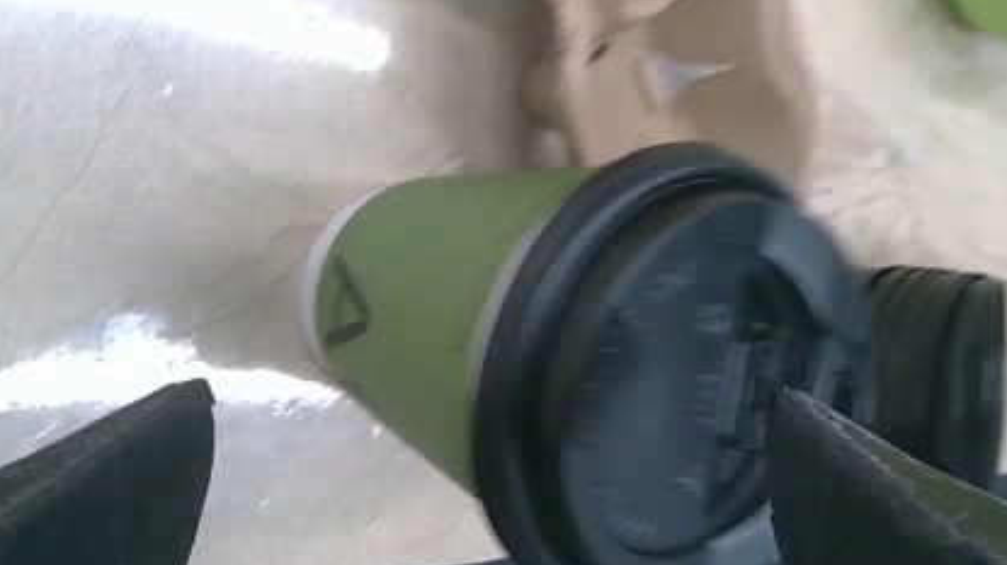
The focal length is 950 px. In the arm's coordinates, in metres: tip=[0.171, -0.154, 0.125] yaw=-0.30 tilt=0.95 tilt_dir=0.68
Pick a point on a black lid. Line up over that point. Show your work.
Black lid: at (697, 304)
Where the gripper would land: (220, 311)
Gap right in the picture ≈ 0.044 m
Gap up in the picture ≈ 0.014 m
Picture right, in the arm's axes = (cos(yaw), sin(yaw)) = (cos(-0.30), sin(-0.30)) = (0.955, -0.296)
Picture up, in the arm's axes = (-sin(yaw), cos(yaw)) = (0.296, 0.955)
Move = gap right × picture right + gap up × picture up = 0.044 × (0.955, -0.296) + 0.014 × (0.296, 0.955) = (0.046, 0.000) m
New position = tip + move = (0.171, -0.154) + (0.046, 0.000) = (0.217, -0.154) m
Distance to move = √(0.046² + 0.000²) = 0.046 m
Lined up before moving (within 0.02 m)? 0.046 ≥ 0.02, so no
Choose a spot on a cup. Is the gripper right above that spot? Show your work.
Cup: at (583, 340)
Where the gripper would land: (220, 311)
Gap right in the picture ≈ 0.018 m
Gap up in the picture ≈ 0.009 m (as if seen from straight overhead; perspective puts the point's pixel below the landing spot)
Picture right, in the arm's axes = (cos(yaw), sin(yaw)) = (cos(-0.30), sin(-0.30)) = (0.955, -0.296)
Picture up, in the arm's axes = (-sin(yaw), cos(yaw)) = (0.296, 0.955)
Move = gap right × picture right + gap up × picture up = 0.018 × (0.955, -0.296) + 0.009 × (0.296, 0.955) = (0.020, 0.003) m
New position = tip + move = (0.171, -0.154) + (0.020, 0.003) = (0.191, -0.151) m
Distance to move = √(0.020² + 0.003²) = 0.02022 m
Lined up (within 0.02 m)? 0.02022 ≥ 0.02, so no
